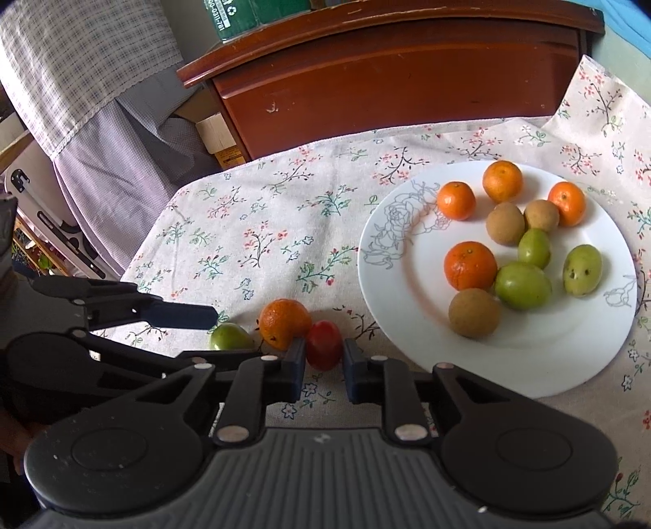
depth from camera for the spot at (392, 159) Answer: 280 millimetres.
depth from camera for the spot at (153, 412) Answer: 58 millimetres.
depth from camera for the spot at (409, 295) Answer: 179 millimetres.
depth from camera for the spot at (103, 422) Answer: 49 millimetres.
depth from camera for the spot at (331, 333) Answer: 151 millimetres.
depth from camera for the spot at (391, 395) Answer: 75 millimetres.
